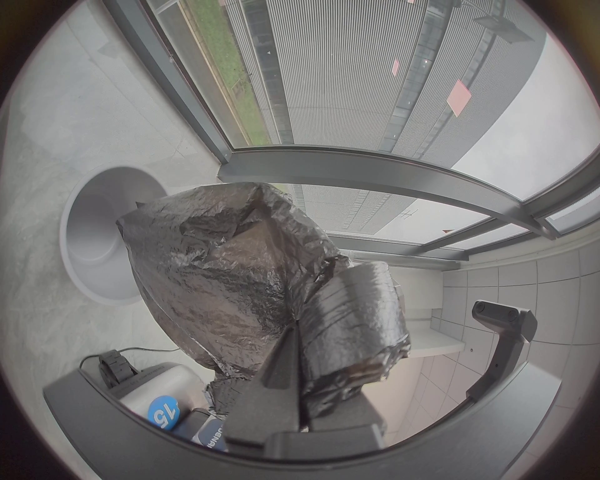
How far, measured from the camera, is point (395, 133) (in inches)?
20.63

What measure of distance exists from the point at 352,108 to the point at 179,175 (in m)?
0.68

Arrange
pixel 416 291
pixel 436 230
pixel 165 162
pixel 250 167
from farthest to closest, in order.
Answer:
pixel 416 291 > pixel 436 230 > pixel 250 167 > pixel 165 162

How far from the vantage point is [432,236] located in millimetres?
1513

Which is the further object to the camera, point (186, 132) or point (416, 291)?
point (416, 291)

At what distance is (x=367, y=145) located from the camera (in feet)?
2.07

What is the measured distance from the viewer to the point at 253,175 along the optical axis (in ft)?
2.28

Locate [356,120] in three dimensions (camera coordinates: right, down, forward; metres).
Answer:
(0.217, -0.461, 0.515)

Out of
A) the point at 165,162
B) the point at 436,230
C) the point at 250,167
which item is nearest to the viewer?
the point at 165,162

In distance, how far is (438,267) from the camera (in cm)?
221.9

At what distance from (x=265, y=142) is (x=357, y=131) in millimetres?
422

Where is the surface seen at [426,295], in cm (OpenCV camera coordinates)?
(216.5, 93.2, 227.1)

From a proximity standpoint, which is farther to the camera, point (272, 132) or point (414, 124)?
point (272, 132)

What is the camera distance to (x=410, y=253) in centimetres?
205.0

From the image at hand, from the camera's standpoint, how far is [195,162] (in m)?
0.56

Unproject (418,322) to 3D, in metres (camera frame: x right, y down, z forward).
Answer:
(2.120, 1.465, 2.315)

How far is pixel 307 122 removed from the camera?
0.56m

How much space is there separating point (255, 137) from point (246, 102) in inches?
7.40

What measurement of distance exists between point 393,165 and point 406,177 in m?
0.08

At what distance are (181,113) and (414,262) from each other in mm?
3049

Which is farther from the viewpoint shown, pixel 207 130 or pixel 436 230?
pixel 436 230

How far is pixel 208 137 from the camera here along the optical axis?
1.810ft
